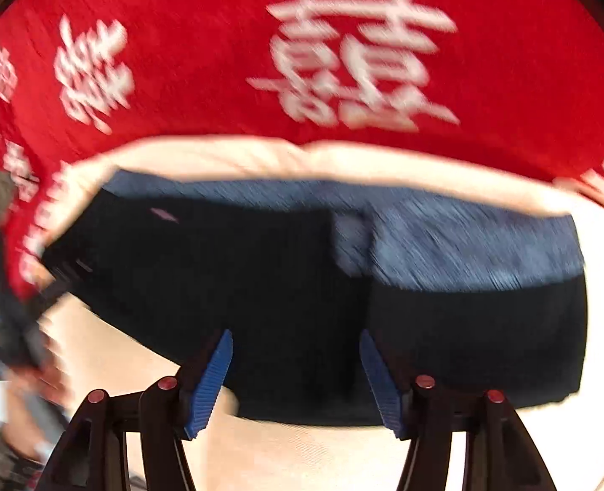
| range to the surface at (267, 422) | 0.194 metres |
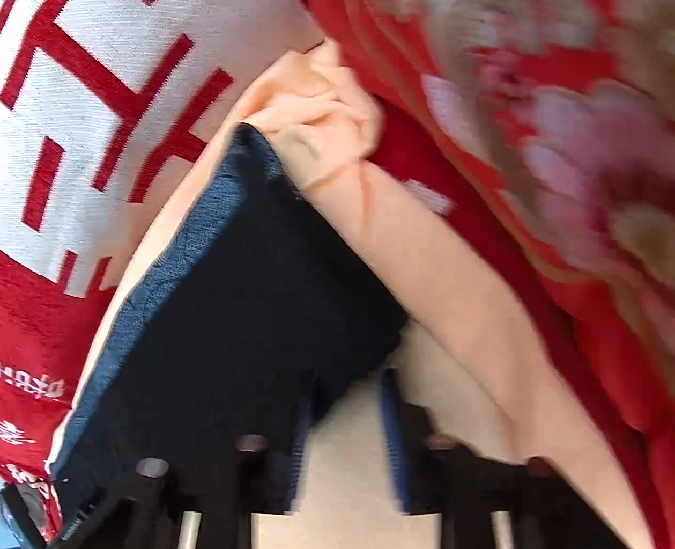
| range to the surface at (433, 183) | 0.122 metres |
